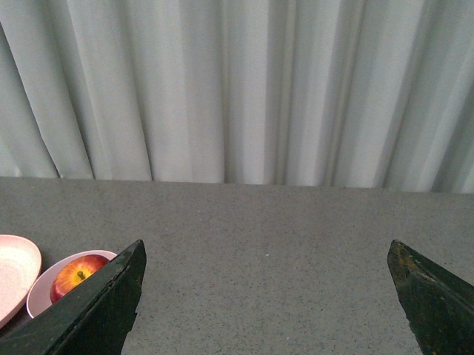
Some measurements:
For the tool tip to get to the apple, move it 20.2 centimeters to the left, 20.7 centimeters down and 18.8 centimeters forward.
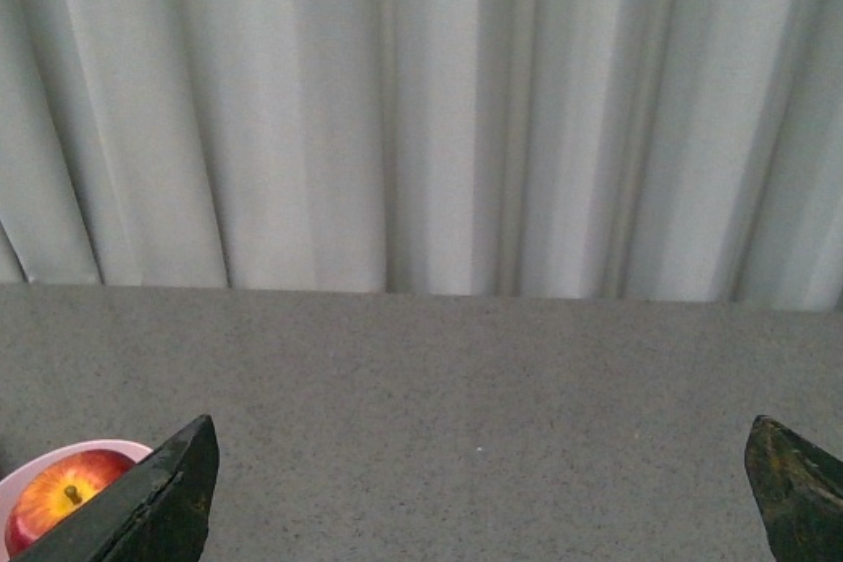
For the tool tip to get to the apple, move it 20.1 centimeters to the left, 20.7 centimeters down and 18.7 centimeters forward.
